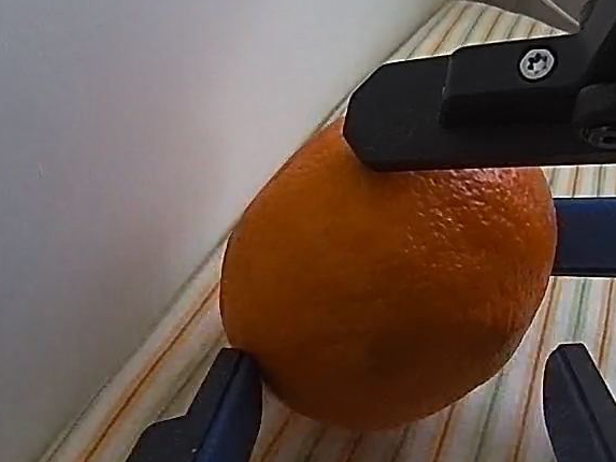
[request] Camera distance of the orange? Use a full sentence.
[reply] The orange lies at roughly 10.4 centimetres from the camera.
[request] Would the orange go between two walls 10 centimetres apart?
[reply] Yep
